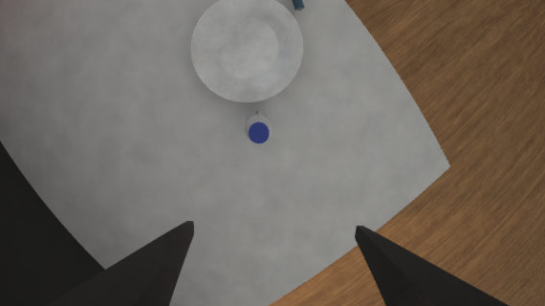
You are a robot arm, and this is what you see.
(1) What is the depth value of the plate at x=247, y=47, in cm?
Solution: Roughly 52.2 centimeters.
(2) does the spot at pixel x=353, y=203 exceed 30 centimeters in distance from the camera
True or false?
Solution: true
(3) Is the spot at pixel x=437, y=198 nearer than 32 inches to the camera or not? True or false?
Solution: false
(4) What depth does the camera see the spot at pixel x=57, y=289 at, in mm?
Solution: That's 451 millimeters.
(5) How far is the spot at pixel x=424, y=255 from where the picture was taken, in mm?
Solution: That's 1618 millimeters.
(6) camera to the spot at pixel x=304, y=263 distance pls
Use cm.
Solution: 63.5 centimeters from the camera.
